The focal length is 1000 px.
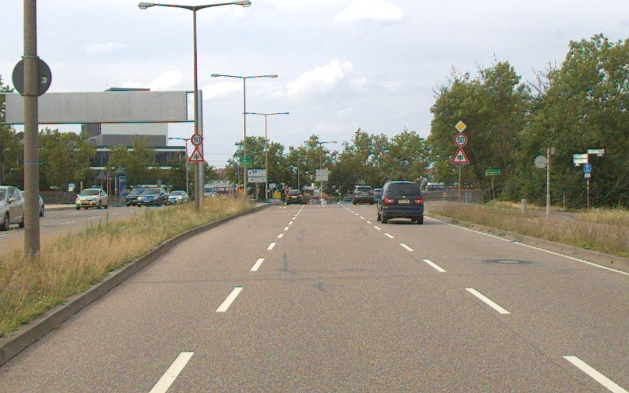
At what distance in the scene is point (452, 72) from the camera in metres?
78.0

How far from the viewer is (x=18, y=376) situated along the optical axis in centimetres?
797

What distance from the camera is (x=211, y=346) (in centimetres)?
950

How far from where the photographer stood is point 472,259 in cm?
2091

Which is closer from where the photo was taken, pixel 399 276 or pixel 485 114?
pixel 399 276

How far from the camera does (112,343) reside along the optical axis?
966 cm

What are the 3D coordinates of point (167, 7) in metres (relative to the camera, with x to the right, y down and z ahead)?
(-7.39, -9.06, 50.32)

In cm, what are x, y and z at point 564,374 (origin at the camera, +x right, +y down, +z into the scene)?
(204, 138, 815)

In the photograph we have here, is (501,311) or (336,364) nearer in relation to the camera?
(336,364)

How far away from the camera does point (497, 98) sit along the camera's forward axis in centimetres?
7522

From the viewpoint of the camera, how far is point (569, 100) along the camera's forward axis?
6434cm

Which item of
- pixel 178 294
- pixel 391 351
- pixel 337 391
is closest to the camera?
pixel 337 391

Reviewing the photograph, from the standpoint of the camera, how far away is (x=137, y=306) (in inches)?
495

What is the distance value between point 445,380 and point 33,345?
13.1 ft

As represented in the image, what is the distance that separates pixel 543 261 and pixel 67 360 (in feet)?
45.2

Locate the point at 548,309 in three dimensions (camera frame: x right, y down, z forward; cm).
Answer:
(293, 134, 1248)

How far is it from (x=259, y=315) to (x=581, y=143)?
54468mm

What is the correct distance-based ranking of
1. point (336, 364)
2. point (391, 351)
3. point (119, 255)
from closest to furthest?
1. point (336, 364)
2. point (391, 351)
3. point (119, 255)

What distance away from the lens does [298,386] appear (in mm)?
7703

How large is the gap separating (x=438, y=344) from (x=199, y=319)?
3.05 meters

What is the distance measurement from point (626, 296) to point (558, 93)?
5205 centimetres

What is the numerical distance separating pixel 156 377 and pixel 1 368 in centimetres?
134

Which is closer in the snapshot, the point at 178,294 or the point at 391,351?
the point at 391,351
